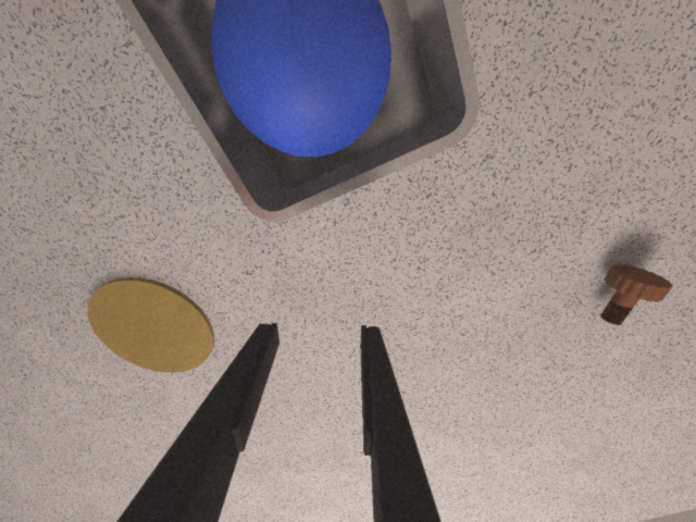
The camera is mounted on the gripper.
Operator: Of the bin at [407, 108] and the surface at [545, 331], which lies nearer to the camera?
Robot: The bin at [407, 108].
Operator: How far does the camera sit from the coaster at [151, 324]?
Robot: 218 mm.
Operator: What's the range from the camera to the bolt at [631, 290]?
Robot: 168 mm.
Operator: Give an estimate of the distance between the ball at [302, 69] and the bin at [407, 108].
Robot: 79 mm.
